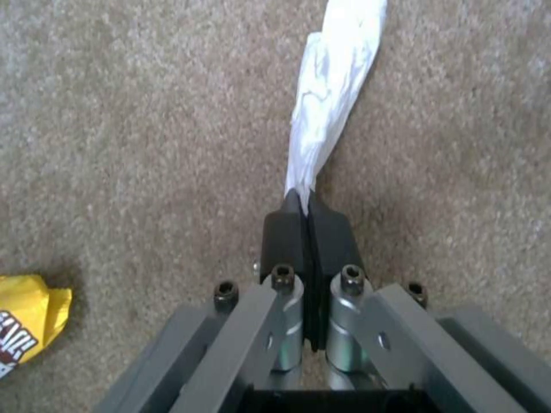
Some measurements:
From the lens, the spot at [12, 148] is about 155 mm away.
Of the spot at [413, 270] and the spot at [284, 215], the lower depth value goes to the spot at [284, 215].
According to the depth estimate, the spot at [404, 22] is 137 mm from the camera.
